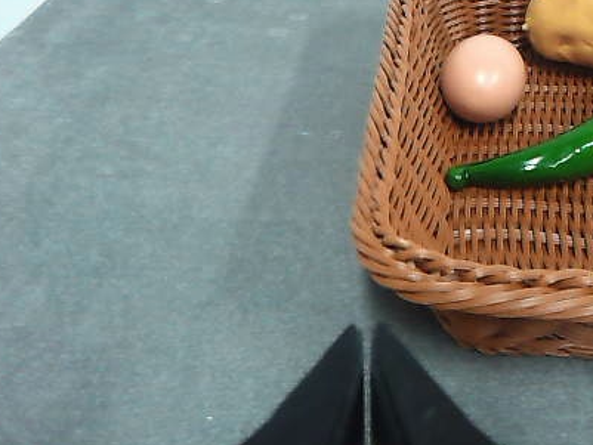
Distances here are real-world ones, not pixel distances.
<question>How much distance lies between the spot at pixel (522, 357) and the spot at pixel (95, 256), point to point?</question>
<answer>Approx. 18.5 cm</answer>
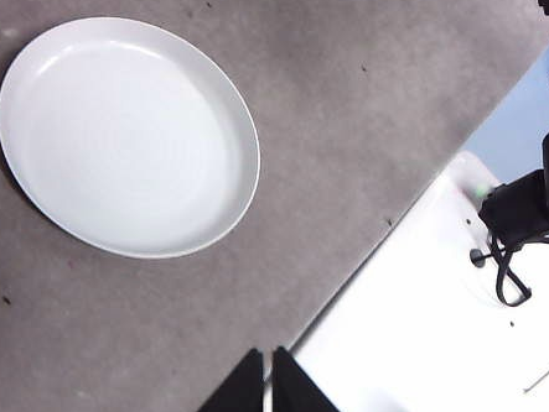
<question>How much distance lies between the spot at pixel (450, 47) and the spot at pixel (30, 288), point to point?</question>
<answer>Approx. 52.7 cm</answer>
